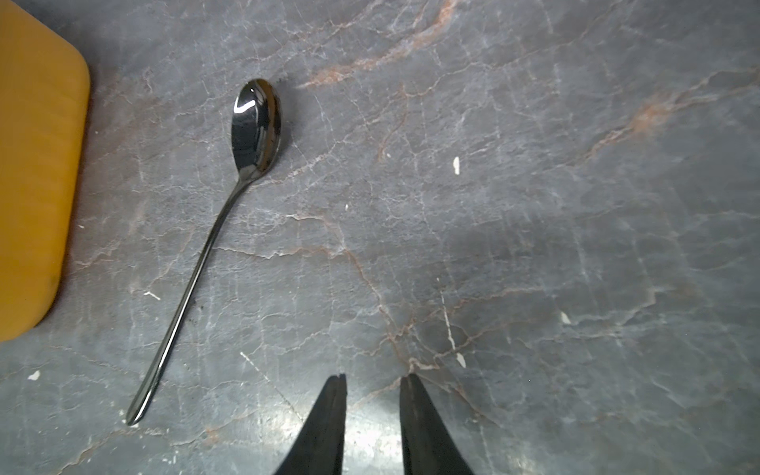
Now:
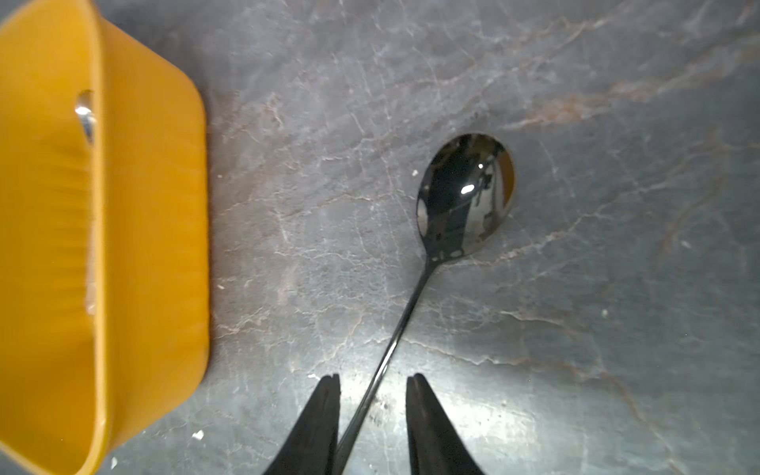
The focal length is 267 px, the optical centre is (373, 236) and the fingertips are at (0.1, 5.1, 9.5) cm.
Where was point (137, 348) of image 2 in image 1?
out of view
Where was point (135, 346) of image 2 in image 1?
out of view
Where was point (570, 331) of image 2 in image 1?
[327, 222]
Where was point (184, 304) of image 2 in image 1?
[35, 231]
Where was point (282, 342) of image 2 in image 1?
[126, 267]
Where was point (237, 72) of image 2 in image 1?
[123, 52]
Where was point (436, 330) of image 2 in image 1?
[243, 237]
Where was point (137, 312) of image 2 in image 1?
out of view
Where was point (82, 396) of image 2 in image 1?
out of view
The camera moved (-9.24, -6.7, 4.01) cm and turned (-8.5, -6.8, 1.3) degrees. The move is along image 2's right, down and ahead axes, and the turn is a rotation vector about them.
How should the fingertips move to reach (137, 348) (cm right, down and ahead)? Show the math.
Same point in image 1: out of view, so can't triangulate
Depth by eye ≈ 13.6 cm
Right of the camera ≈ -12.0 cm
Down from the camera ≈ 5.3 cm
From the fingertips = (right, down, depth) − fingertips = (-12.0, 5.3, 13.6) − (0.1, 5.1, 9.5) = (-12.1, 0.2, 4.1) cm
Between the fingers? no
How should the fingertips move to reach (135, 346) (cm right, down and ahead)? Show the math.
Same point in image 1: out of view, so can't triangulate
Depth by eye ≈ 13.4 cm
Right of the camera ≈ -12.0 cm
Down from the camera ≈ 5.2 cm
From the fingertips = (right, down, depth) − fingertips = (-12.0, 5.2, 13.4) − (0.1, 5.1, 9.5) = (-12.1, 0.1, 3.9) cm
Between the fingers? no
